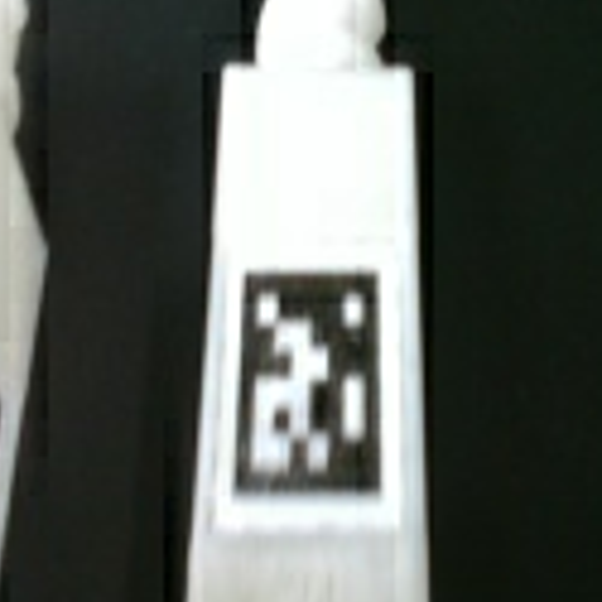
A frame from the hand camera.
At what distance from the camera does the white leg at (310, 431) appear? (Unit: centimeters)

10.0 cm

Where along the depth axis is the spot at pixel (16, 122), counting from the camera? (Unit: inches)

6.2 in

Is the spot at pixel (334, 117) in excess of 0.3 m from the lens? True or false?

false

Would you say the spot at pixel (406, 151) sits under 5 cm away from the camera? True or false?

false

